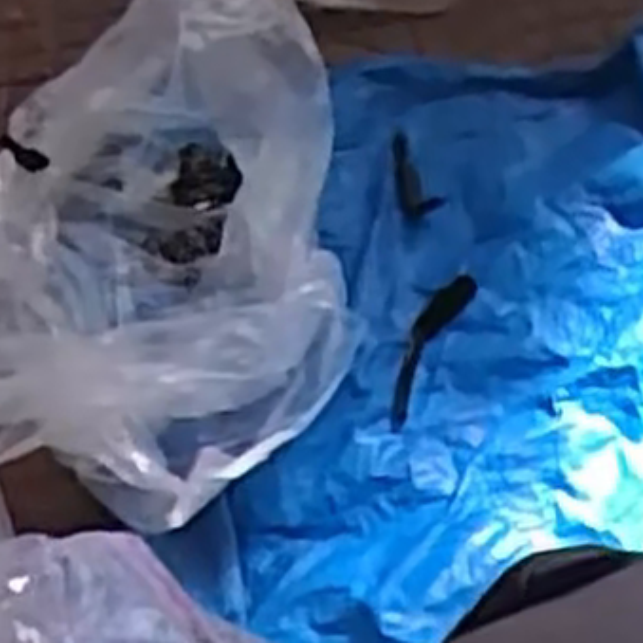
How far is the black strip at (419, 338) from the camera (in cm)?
103.1
